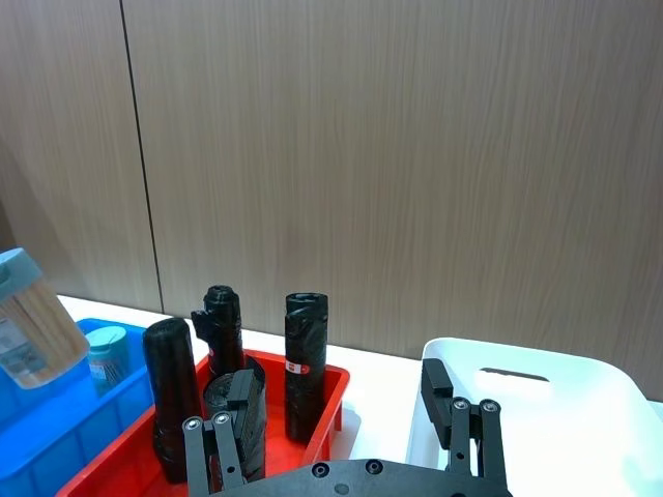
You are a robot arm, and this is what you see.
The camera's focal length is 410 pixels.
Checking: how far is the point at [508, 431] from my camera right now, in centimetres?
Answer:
45.3 centimetres
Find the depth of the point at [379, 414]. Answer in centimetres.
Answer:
50.3 centimetres
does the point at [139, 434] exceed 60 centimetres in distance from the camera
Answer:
nope
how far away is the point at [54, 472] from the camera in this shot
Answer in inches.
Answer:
14.4 inches
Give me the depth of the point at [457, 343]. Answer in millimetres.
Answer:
446 millimetres
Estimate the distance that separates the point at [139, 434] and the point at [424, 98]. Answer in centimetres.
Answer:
48.2 centimetres
